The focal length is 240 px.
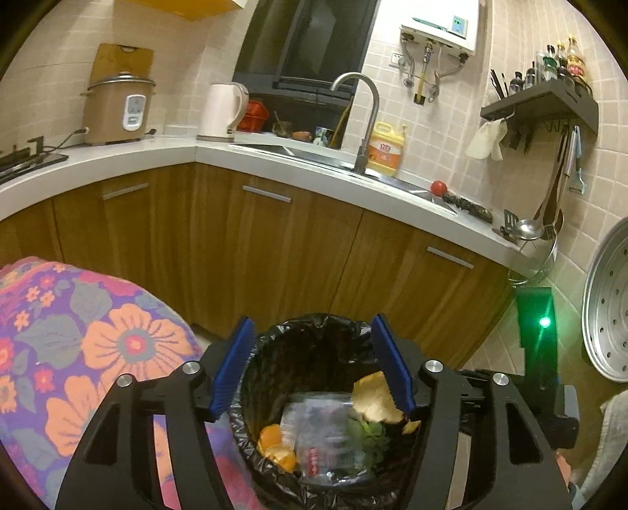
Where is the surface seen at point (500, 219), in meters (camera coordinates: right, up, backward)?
(0.715, 0.153, -0.713)

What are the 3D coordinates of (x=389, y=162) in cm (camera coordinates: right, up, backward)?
(32.1, 41.8, -94.0)

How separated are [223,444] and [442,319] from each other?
0.664 meters

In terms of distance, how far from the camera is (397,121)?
0.919 metres

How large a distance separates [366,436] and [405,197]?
50.7 cm

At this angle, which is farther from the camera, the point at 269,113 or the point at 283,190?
the point at 269,113

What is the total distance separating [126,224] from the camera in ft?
1.567

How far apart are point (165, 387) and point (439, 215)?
1.888 ft

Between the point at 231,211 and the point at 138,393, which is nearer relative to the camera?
the point at 138,393

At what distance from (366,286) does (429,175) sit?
0.691 metres

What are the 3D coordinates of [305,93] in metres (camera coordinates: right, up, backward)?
(-0.046, 0.849, -1.018)

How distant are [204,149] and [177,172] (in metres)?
0.105

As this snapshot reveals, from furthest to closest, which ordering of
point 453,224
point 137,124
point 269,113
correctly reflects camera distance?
point 269,113
point 137,124
point 453,224

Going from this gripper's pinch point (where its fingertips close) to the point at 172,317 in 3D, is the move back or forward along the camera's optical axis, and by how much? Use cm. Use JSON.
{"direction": "forward", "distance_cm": 8.6}

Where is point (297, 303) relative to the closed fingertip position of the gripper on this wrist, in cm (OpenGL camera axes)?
(-5.1, -10.2, -60.8)

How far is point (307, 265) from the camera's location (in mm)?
671

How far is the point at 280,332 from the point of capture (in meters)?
0.304

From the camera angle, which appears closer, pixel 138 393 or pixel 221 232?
pixel 138 393

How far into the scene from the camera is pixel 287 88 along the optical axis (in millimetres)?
1027

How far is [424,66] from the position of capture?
2.341ft

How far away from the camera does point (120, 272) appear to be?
49.8cm

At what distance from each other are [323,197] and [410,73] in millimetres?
839

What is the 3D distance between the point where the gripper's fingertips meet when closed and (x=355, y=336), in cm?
23.3

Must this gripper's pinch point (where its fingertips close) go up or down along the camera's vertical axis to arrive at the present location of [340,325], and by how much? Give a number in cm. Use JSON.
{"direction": "down", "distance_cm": 6.1}

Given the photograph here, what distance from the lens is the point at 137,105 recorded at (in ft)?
1.632

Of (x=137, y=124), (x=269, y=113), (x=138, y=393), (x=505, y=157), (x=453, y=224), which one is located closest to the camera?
(x=138, y=393)

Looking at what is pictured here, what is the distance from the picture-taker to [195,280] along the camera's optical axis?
840 mm
